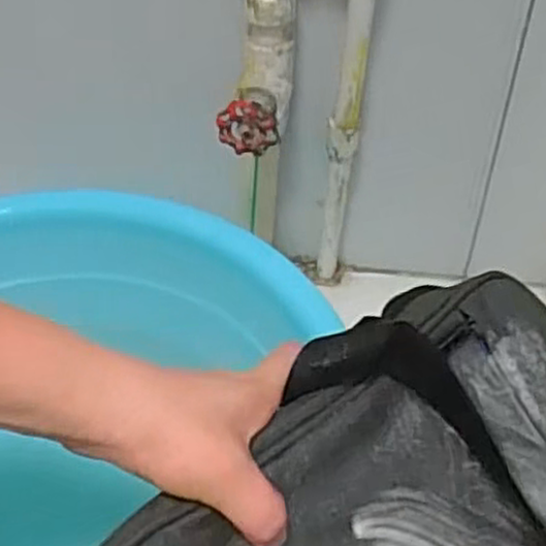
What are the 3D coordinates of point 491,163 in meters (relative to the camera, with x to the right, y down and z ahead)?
(0.201, -0.101, 0.679)

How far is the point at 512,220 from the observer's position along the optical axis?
71.3 centimetres

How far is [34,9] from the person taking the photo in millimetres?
629

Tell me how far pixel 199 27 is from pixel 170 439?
426 mm

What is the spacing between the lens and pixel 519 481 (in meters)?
0.41

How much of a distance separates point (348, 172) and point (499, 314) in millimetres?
275

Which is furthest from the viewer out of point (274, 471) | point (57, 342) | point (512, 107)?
point (512, 107)

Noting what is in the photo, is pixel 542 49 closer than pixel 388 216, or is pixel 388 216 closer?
pixel 542 49

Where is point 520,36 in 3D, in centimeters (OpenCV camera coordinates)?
(20.0, -19.1, 58.3)

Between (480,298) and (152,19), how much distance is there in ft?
1.27

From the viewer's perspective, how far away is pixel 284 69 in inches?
23.22

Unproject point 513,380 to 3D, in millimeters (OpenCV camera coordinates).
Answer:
(132, 57, 423)

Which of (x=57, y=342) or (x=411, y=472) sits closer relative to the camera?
(x=57, y=342)

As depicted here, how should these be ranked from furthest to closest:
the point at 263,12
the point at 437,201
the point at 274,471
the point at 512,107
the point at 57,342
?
the point at 437,201 → the point at 512,107 → the point at 263,12 → the point at 274,471 → the point at 57,342

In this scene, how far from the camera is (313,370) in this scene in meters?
0.38

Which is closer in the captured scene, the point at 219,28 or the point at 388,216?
the point at 219,28

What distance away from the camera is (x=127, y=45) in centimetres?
67.0

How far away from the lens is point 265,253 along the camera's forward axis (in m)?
0.59

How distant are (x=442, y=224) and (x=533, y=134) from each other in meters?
0.13

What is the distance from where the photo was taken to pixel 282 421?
0.38 metres

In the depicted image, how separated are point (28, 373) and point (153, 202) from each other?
31.0 centimetres

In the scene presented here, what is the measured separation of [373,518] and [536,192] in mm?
408

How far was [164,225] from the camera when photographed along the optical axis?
0.59 metres
